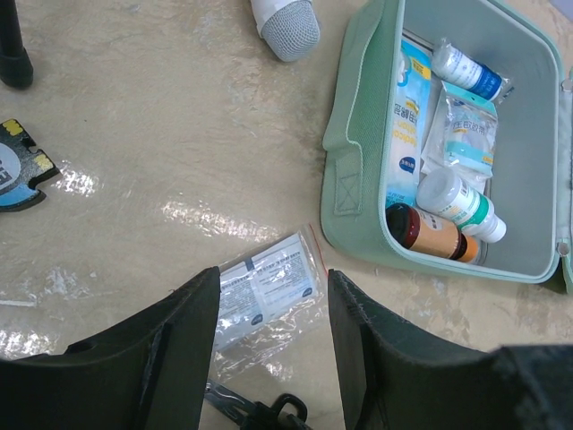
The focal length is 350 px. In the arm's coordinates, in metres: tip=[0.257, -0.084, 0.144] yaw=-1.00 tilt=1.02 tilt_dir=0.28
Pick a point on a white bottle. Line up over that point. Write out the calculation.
White bottle: at (446, 196)
Where the gripper would land: (204, 267)
Error right in the picture ≈ 0.210 m
Error up in the picture ≈ 0.064 m
Picture right, in the arm's axes = (cos(yaw), sin(yaw)) = (cos(-1.00), sin(-1.00)) = (0.540, -0.841)
Picture up, in the arm's axes = (-sin(yaw), cos(yaw)) = (0.841, 0.540)
Move = error right × picture right + error up × picture up = 0.210 × (0.540, -0.841) + 0.064 × (0.841, 0.540) = (0.167, -0.142) m
Target = tip + move = (0.257, -0.084) + (0.167, -0.142) = (0.424, -0.226) m
Length of the move = √(0.167² + (-0.142)²) = 0.219 m
Lined up before the move (within 0.02 m)? 0.219 ≥ 0.02, so no
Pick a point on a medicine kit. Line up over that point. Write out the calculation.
Medicine kit: at (530, 183)
Where the gripper would land: (204, 267)
Error right in the picture ≈ 0.324 m
Error up in the picture ≈ 0.086 m
Picture right, in the arm's axes = (cos(yaw), sin(yaw)) = (cos(-1.00), sin(-1.00)) = (0.540, -0.841)
Picture up, in the arm's axes = (-sin(yaw), cos(yaw)) = (0.841, 0.540)
Move = error right × picture right + error up × picture up = 0.324 × (0.540, -0.841) + 0.086 × (0.841, 0.540) = (0.247, -0.226) m
Target = tip + move = (0.257, -0.084) + (0.247, -0.226) = (0.504, -0.310) m
Length of the move = √(0.247² + (-0.226)²) = 0.335 m
Lined up before the move (within 0.02 m)? 0.335 ≥ 0.02, so no
